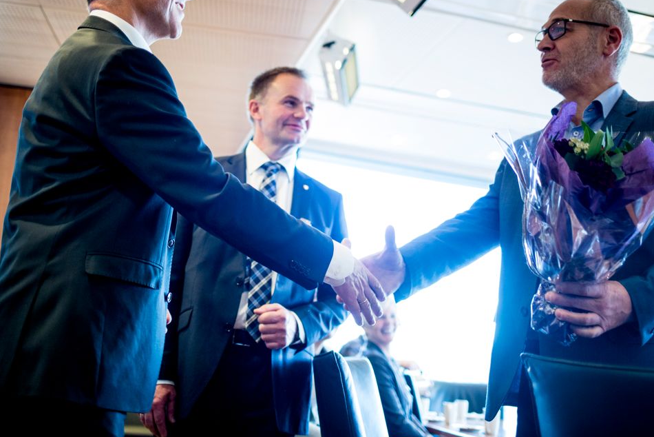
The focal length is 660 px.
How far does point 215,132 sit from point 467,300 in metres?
4.38

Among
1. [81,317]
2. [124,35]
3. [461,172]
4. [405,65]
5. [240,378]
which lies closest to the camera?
[81,317]

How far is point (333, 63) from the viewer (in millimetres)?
5540

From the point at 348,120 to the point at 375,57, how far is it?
5.62 feet

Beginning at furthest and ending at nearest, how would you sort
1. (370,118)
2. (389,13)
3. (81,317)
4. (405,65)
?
(370,118)
(405,65)
(389,13)
(81,317)

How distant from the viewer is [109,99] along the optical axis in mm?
1361

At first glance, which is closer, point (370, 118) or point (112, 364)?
point (112, 364)

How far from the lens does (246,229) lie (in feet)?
4.96

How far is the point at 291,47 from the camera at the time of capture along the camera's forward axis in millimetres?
4456

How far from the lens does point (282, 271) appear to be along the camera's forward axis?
1581mm

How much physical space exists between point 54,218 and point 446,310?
26.3ft

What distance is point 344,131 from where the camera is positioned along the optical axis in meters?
8.24

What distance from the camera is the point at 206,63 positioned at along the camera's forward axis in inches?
186

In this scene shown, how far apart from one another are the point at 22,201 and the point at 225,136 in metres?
5.15

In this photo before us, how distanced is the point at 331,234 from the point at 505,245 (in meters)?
0.74

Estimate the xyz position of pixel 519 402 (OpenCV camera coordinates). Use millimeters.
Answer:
(290, 278, 1012)

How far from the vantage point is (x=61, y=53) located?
146cm

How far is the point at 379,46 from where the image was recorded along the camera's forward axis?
5933 mm

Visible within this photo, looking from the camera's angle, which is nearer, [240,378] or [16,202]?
[16,202]

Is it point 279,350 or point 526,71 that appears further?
point 526,71

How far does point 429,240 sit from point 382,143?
6604mm

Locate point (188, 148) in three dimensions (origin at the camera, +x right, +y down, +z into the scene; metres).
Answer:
(-0.30, -0.15, 1.44)

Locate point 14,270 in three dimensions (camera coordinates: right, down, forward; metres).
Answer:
(-0.60, 0.10, 1.27)
